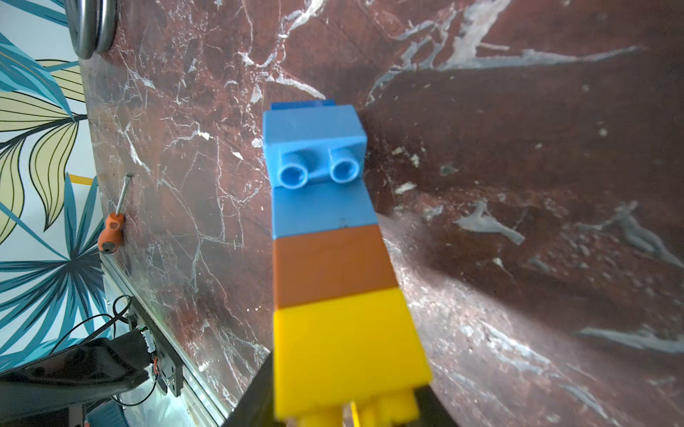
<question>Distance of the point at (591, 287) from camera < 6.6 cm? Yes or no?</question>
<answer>no</answer>
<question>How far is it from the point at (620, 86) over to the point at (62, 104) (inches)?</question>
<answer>29.2</answer>
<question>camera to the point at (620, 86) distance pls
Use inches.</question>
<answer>3.0</answer>
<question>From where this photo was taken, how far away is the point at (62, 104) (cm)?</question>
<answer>45.8</answer>
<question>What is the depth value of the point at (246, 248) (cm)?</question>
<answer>21.5</answer>
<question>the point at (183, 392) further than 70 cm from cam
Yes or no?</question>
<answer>no</answer>
